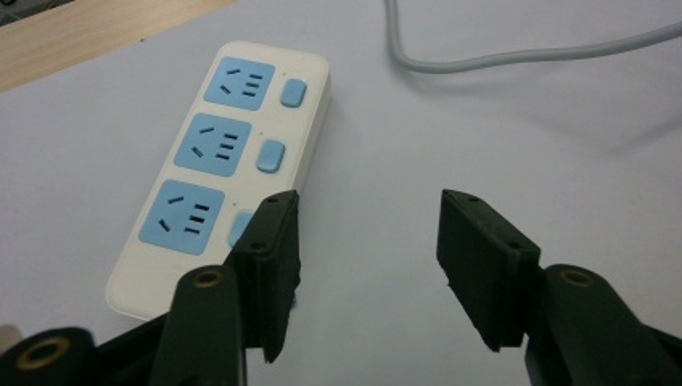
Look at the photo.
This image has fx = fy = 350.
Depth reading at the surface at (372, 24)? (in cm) The camera is separated from the surface at (372, 24) by 26.2 cm.
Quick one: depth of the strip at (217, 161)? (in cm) In this image, the depth of the strip at (217, 161) is roughly 18.4 cm.
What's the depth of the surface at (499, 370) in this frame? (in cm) The surface at (499, 370) sits 17.3 cm from the camera.
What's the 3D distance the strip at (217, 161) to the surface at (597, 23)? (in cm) The distance from the strip at (217, 161) to the surface at (597, 23) is 29.6 cm.
